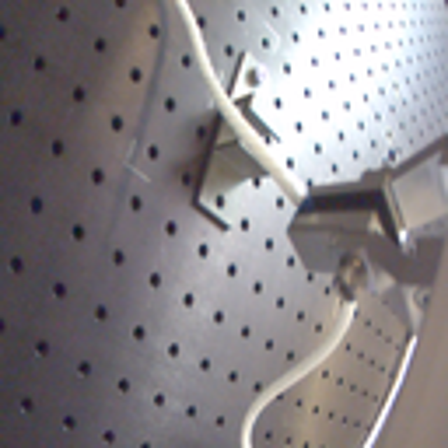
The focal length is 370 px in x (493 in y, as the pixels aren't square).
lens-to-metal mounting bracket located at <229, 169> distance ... 22.7 cm
